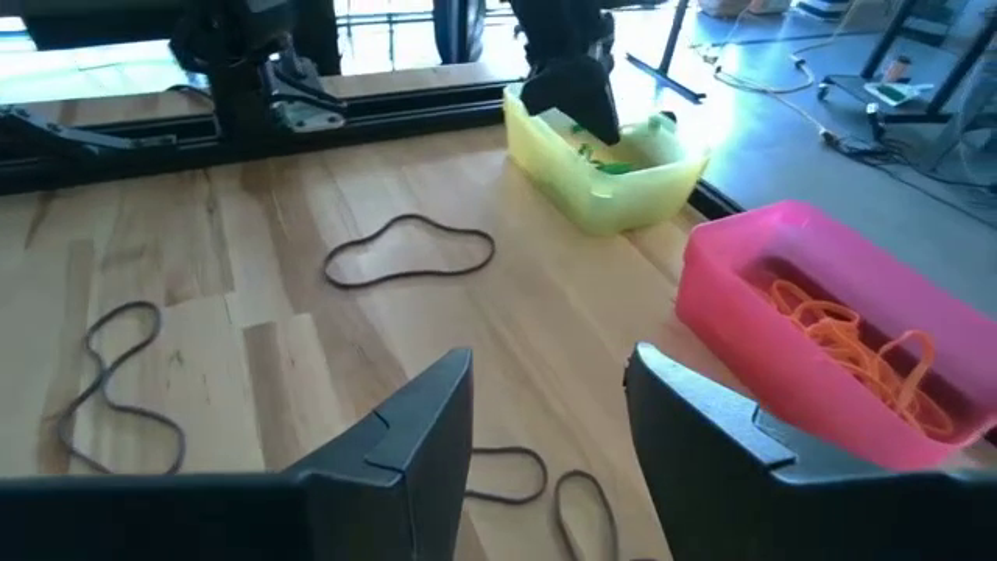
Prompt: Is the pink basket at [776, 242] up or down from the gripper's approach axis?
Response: down

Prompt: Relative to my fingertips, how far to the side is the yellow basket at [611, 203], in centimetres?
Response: right: 7.3 cm

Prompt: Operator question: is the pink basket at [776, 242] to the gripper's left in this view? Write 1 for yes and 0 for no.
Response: 0

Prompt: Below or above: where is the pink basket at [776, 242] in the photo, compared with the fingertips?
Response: above

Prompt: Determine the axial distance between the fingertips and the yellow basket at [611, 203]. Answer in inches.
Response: 12.3 in

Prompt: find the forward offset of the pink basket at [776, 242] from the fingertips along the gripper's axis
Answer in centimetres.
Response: 29.4 cm

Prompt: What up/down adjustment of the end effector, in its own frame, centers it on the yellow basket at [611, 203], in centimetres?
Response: down: 3.1 cm

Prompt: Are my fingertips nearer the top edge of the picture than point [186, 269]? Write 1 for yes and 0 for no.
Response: 0

